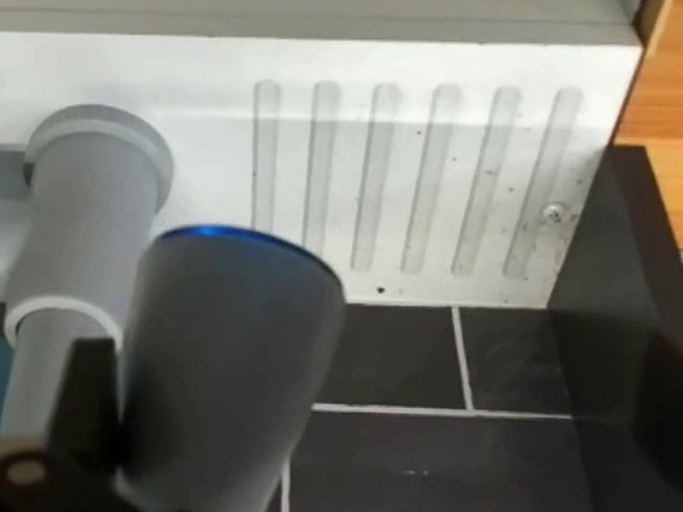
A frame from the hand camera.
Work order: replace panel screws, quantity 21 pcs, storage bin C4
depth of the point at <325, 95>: 28.7 centimetres.
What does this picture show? It shows a white grooved panel above dark tiles, with grey pipe-like parts on the left and a dark grey rounded part with a blue rim in front.
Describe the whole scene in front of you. A white panel with a row of six slanted grooves stands above a dark tiled surface with pale grout lines. Grey cylindrical pipe-like parts are on the left, and a dark grey rounded part with a blue edge is in the foreground. A black panel and some orange-brown wood-look surface are at the right.
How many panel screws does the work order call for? 21 pcs
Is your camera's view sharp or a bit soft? The view is a bit soft, with fine details slightly blurred.
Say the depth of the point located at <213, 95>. 28.7 centimetres.
